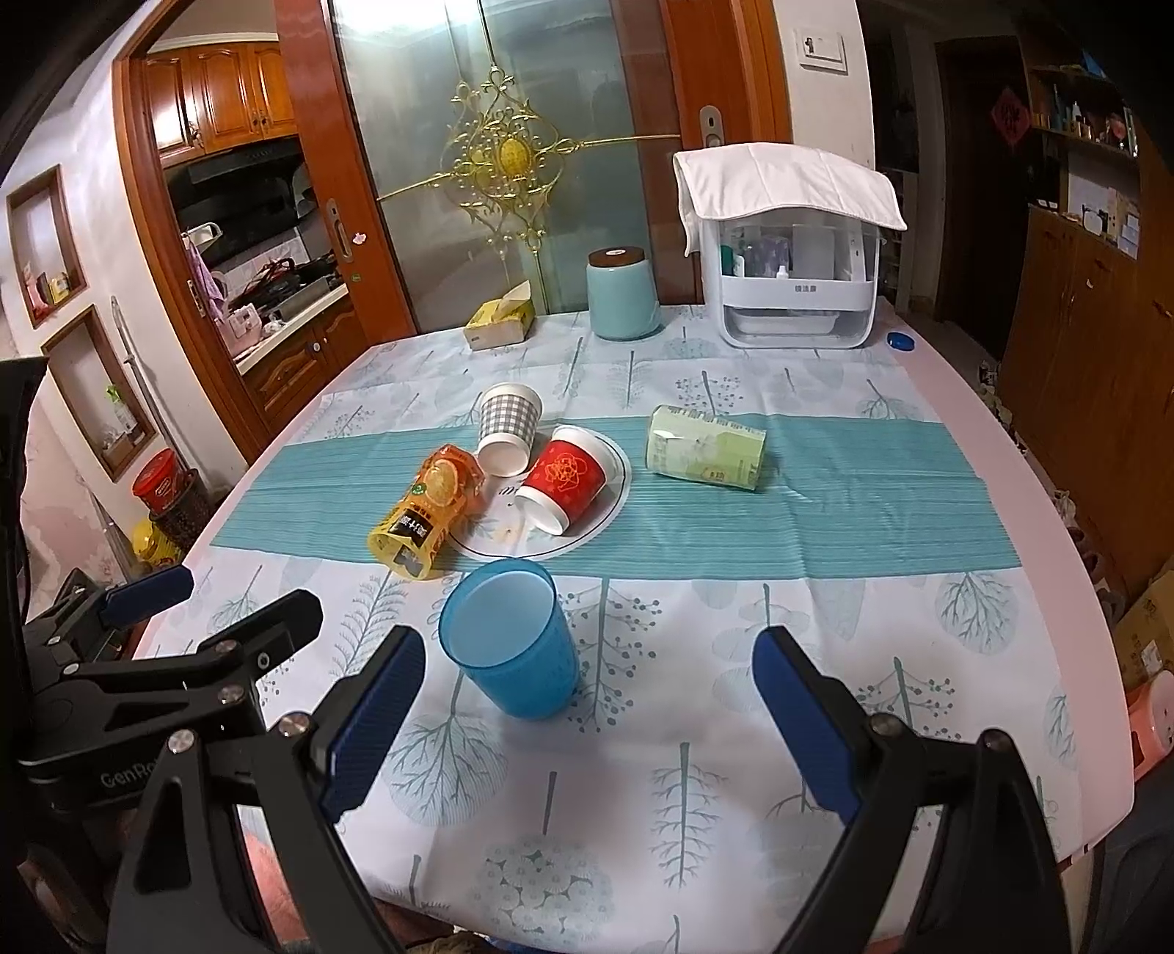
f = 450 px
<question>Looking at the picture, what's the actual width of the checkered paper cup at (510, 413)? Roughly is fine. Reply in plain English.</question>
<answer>About 6 cm.</answer>
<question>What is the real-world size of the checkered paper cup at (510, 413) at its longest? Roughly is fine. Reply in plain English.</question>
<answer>10 cm.</answer>
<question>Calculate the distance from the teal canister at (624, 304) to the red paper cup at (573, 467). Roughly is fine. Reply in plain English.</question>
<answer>My estimate is 37 cm.</answer>
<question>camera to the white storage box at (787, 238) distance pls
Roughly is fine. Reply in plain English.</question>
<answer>About 48 cm.</answer>
